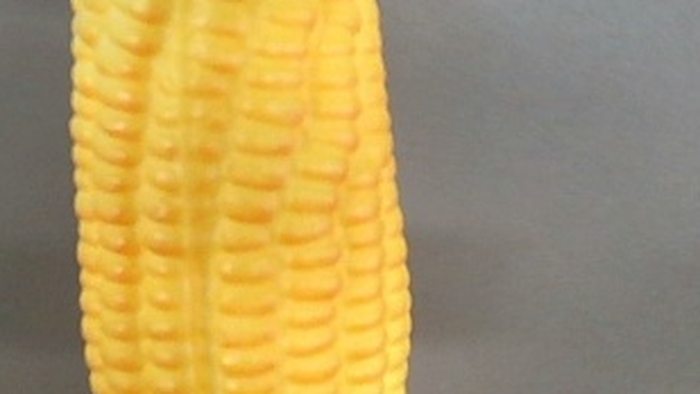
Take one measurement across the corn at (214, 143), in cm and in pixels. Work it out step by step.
True span ≈ 4.2 cm
Edges: (73, 151), (390, 135)
Span in the image = √((390 - 73)² + (151 - 135)²) = 317 px
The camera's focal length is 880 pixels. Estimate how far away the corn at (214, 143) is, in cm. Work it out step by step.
Distance = focal length × true span / span in the image = 880 × 4.2 / 317 = 11.7 cm
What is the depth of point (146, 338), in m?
0.115
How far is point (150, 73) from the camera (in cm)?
10.8
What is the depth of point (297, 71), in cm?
10.8
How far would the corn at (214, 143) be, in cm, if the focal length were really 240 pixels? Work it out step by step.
Distance = focal length × true span / span in the image = 240 × 4.2 / 317 = 3.2 cm
